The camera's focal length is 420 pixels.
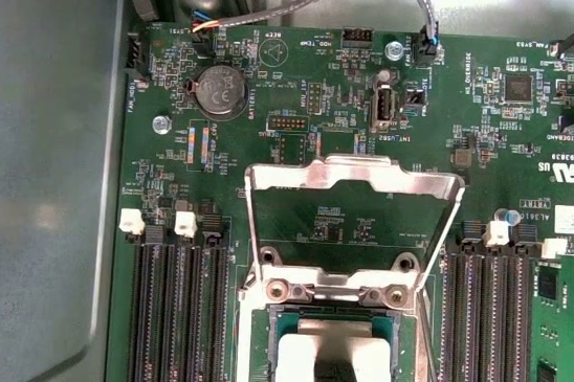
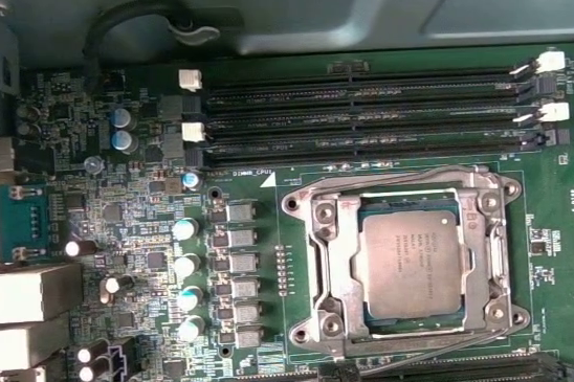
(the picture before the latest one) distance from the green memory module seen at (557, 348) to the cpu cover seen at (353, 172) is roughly 10 centimetres
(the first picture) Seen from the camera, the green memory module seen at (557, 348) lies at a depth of 14 centimetres.
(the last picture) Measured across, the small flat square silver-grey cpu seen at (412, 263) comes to 4 centimetres.
